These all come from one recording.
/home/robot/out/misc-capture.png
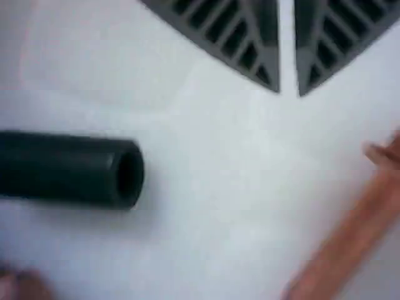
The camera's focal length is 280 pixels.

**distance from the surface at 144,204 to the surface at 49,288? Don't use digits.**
seventy-nine millimetres

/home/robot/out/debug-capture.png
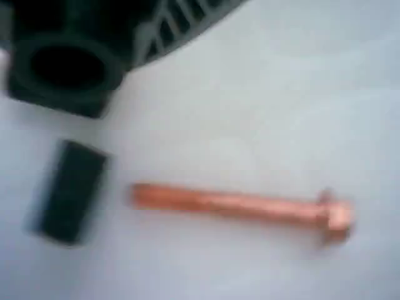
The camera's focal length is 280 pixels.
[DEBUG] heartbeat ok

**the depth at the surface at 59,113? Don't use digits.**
two hundred twenty-seven millimetres

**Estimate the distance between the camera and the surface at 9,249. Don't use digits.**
two hundred fifteen millimetres

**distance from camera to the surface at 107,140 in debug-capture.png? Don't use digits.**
two hundred thirty-seven millimetres

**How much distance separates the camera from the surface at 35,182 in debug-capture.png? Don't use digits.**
two hundred twenty-two millimetres

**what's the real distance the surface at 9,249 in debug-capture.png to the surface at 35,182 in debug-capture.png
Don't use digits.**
fifty-three millimetres

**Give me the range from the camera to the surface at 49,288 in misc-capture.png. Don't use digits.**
one hundred seventy-three millimetres

